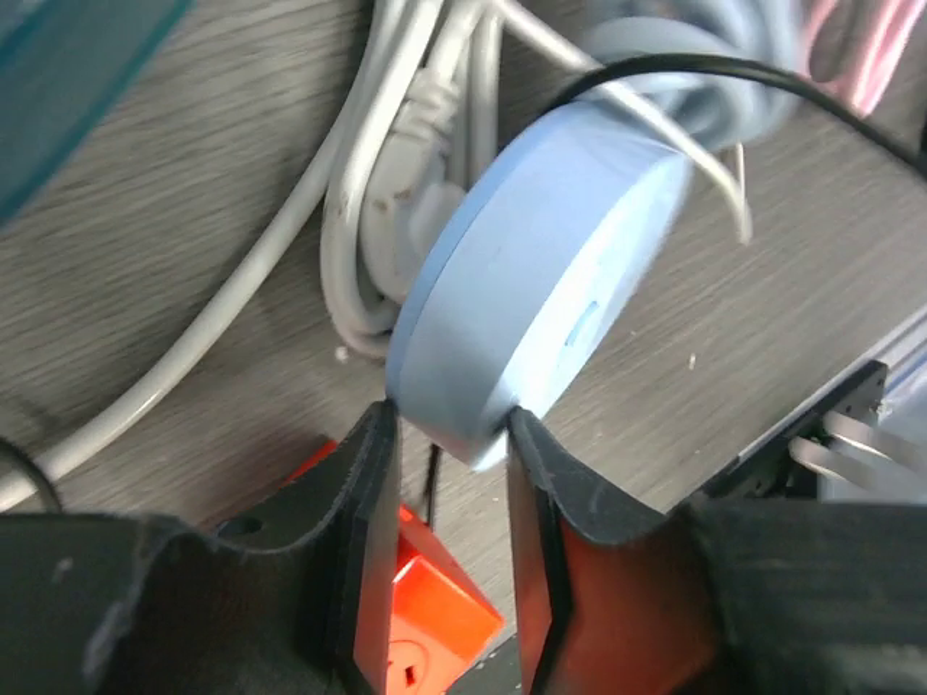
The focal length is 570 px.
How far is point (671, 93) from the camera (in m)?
0.134
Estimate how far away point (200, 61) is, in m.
0.129
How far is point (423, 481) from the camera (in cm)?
21.5
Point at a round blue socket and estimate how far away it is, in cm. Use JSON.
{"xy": [545, 249], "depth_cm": 11.3}
